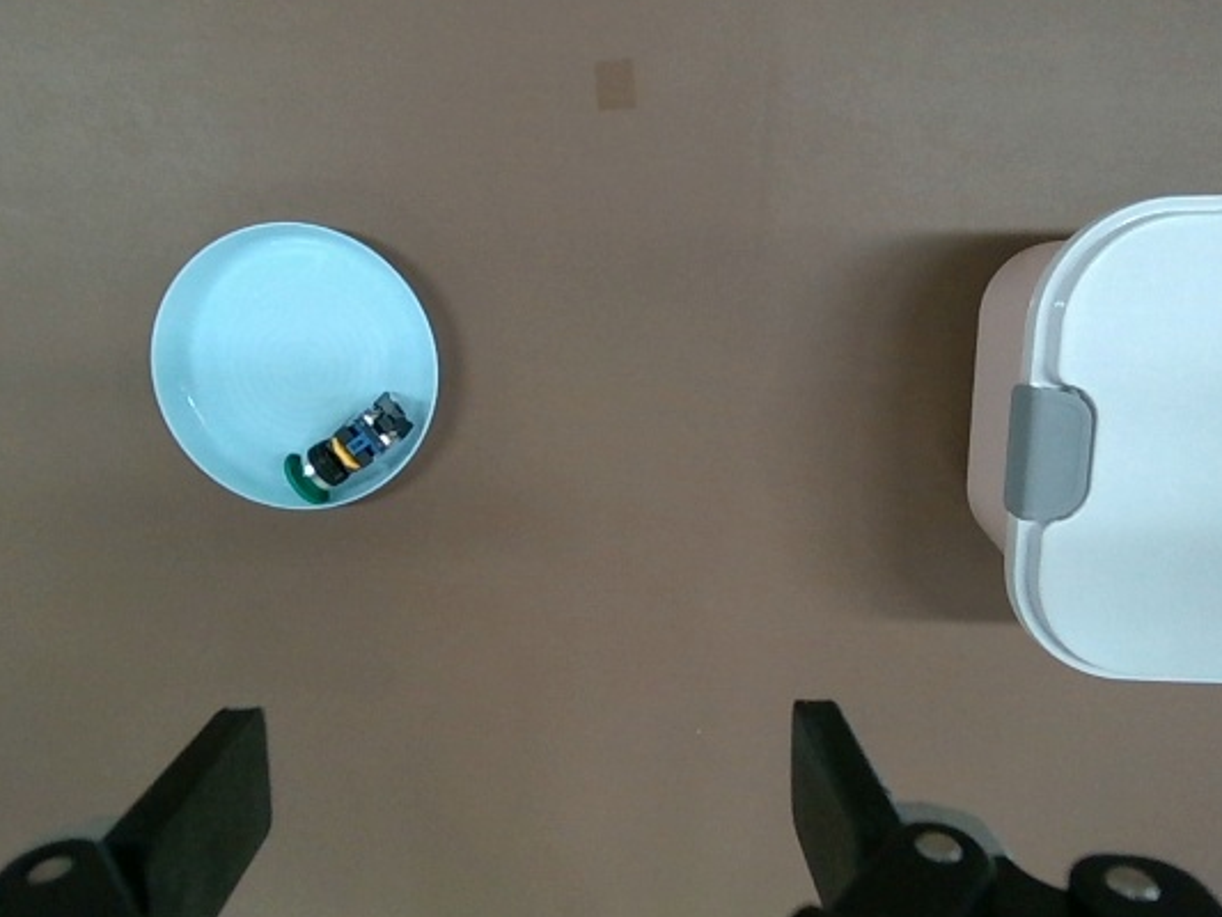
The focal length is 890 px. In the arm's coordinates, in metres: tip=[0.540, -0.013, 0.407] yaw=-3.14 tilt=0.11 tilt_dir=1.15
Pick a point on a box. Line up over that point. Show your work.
Box: at (1181, 443)
Where the gripper would land: (605, 358)
Gap right in the image ≈ 0.276 m
Gap up in the image ≈ -0.019 m
Image right, in the arm's axes = (cos(yaw), sin(yaw)) = (cos(-3.14), sin(-3.14)) = (-1.000, -0.002)
Image up, in the arm's axes = (-sin(yaw), cos(yaw)) = (0.002, -1.000)
Move = gap right × image right + gap up × image up = 0.276 × (-1.000, -0.002) + (-0.019) × (0.002, -1.000) = (-0.276, 0.018) m
Goal = tip + move = (0.540, -0.013) + (-0.276, 0.018) = (0.264, 0.005) m
Distance to move = √((-0.276)² + 0.018²) = 0.277 m
Lined up to begin with (within 0.02 m)? 0.277 ≥ 0.02, so no
